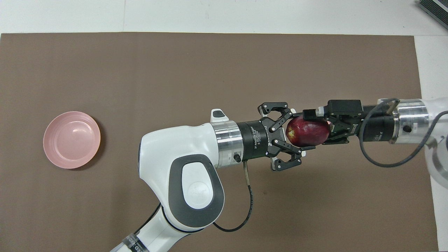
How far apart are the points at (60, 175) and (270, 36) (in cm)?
92.6
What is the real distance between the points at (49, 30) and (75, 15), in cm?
11.7
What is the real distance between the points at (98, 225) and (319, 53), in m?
1.015
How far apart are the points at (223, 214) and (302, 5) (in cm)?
86.6
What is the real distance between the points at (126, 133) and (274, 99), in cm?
55.7
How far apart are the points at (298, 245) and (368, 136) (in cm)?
52.9
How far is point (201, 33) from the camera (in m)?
0.933
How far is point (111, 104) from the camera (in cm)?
88.7
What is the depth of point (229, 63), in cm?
91.7
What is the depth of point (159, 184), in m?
0.380
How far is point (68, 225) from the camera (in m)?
0.817
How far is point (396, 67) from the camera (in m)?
0.918
